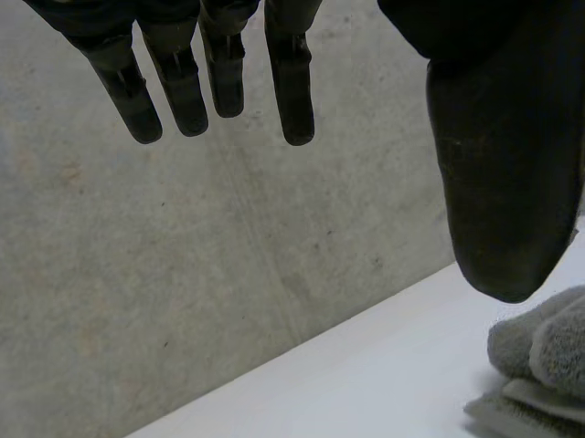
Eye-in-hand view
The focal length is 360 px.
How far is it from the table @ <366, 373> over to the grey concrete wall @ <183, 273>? 328 millimeters.
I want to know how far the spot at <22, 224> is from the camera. 526 millimeters.
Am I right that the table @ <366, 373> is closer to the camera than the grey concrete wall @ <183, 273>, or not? Yes.
